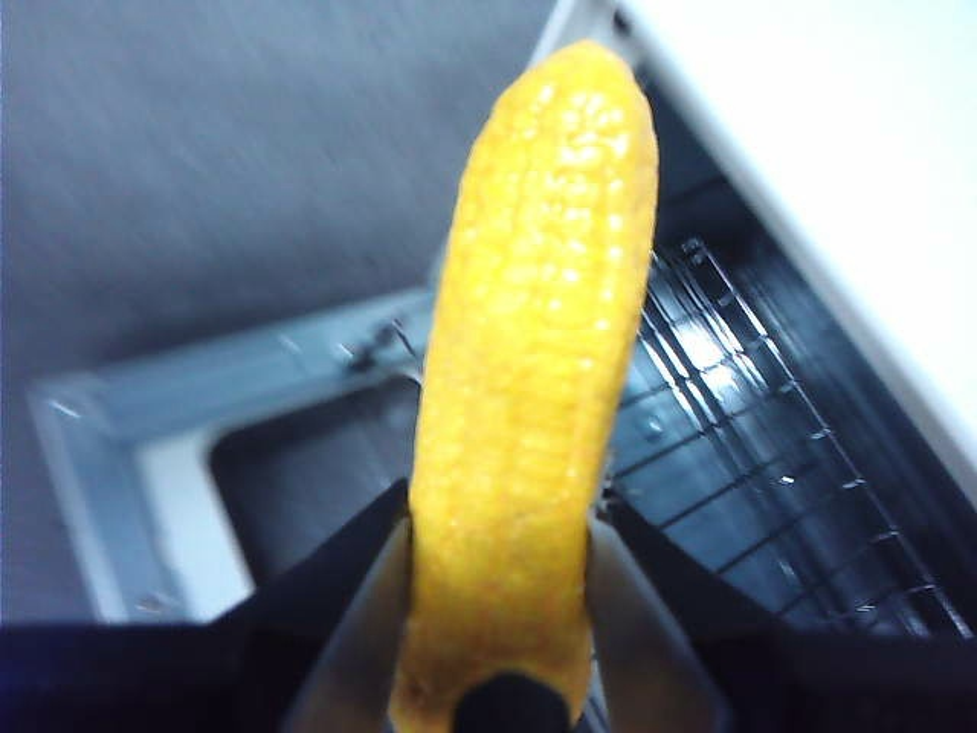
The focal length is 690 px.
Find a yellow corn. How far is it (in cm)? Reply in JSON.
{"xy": [541, 297], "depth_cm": 10.5}
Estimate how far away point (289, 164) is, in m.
0.35
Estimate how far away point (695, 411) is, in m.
0.33
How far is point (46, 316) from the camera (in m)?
0.28
